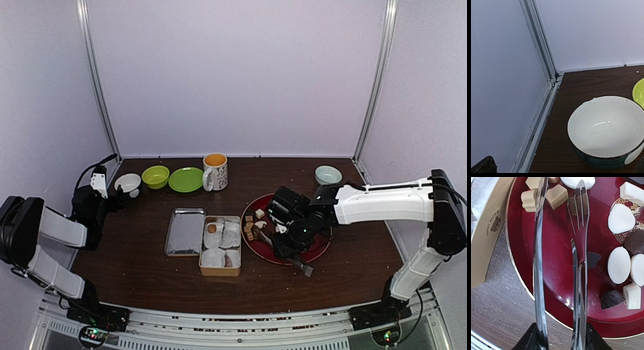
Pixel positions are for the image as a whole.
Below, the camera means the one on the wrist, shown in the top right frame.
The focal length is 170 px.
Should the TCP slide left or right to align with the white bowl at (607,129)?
right
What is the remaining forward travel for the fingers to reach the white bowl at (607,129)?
14.4 cm
